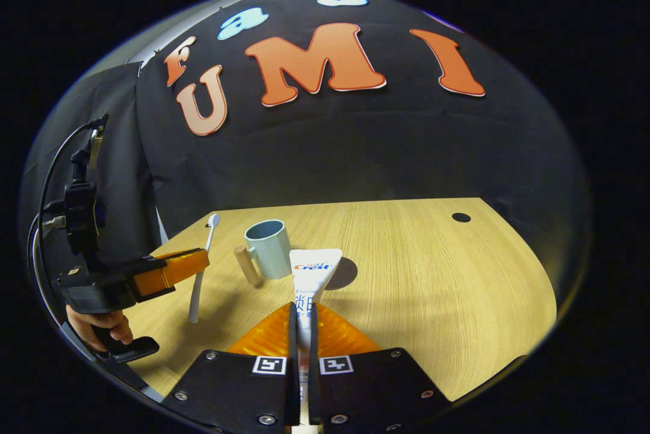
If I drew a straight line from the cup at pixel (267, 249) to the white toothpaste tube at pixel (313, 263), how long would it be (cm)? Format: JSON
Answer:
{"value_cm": 14.5}
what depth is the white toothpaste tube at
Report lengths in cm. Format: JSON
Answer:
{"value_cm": 17.1}
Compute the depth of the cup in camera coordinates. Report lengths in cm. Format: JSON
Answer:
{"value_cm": 30.0}
